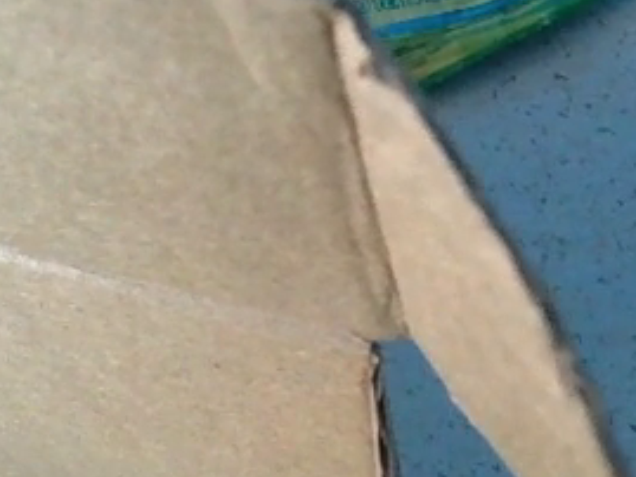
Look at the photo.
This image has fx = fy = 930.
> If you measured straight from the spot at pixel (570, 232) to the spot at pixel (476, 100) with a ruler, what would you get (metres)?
The distance is about 0.067 m.
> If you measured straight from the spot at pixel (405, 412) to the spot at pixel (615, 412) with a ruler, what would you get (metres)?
The distance is about 0.063 m.
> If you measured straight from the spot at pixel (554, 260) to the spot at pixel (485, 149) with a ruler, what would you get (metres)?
The distance is about 0.052 m.
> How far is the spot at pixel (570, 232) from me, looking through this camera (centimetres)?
29.8 cm, roughly.
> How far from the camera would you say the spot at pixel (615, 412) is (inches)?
About 10.3 in from the camera.
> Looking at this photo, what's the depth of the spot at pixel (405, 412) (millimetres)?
280 mm, roughly.
